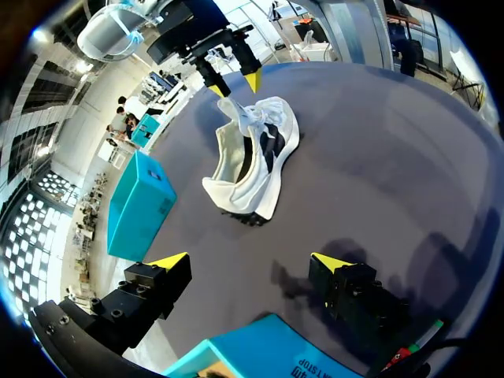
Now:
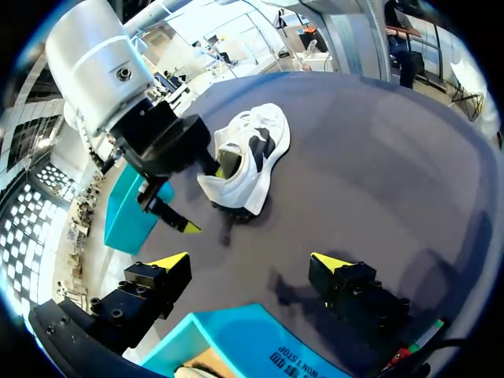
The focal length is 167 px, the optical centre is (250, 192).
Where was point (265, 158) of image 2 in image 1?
[275, 157]
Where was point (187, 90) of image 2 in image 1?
[183, 87]
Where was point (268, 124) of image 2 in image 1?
[276, 119]
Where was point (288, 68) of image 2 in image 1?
[286, 59]
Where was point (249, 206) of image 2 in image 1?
[260, 211]
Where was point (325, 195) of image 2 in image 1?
[339, 194]
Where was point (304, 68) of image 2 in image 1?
[302, 59]
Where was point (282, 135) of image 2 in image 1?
[291, 130]
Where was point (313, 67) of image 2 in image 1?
[311, 57]
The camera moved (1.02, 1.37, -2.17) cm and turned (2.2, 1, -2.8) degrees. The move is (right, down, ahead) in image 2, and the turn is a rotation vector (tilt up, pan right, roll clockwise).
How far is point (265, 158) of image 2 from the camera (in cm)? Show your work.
Match in image 1: (275, 157)
Lens distortion: small
With the camera's turn undone = (275, 157) rotated by (-2.2, -1, 2.8) degrees = (273, 165)
Parallax in x = 273 − 265 = 8 px, too small to triangulate
Depth ≈ 31.2 cm
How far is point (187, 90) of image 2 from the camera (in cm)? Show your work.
Match in image 1: (183, 87)
Lens distortion: too large to triangulate
Depth ≈ 400.3 cm
